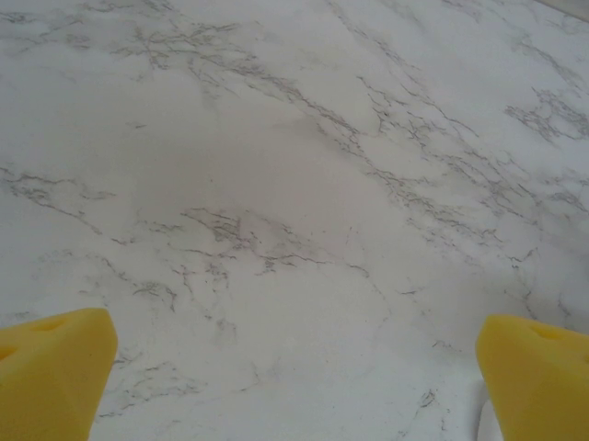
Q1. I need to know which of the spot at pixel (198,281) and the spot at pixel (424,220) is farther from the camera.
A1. spot at pixel (424,220)

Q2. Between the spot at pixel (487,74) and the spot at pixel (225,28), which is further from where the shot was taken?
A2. spot at pixel (487,74)

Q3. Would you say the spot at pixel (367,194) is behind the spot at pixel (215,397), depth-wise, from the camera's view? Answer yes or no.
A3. yes

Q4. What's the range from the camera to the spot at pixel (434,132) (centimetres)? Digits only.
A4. 30.9

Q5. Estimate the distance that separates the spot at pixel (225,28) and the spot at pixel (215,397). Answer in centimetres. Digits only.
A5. 26.2

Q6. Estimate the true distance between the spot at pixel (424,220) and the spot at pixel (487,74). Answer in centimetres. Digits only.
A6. 18.2

